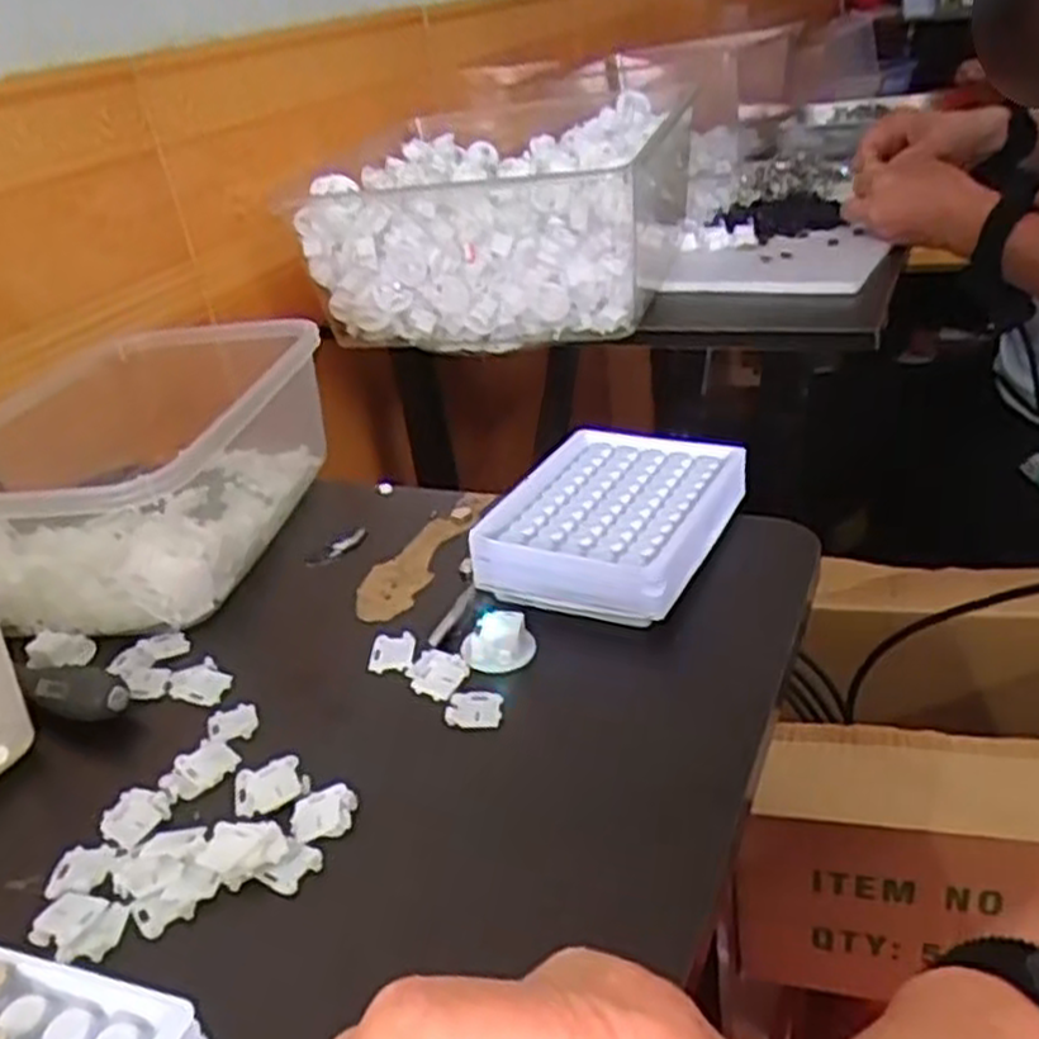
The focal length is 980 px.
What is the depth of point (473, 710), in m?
0.41
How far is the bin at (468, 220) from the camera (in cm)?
84.8
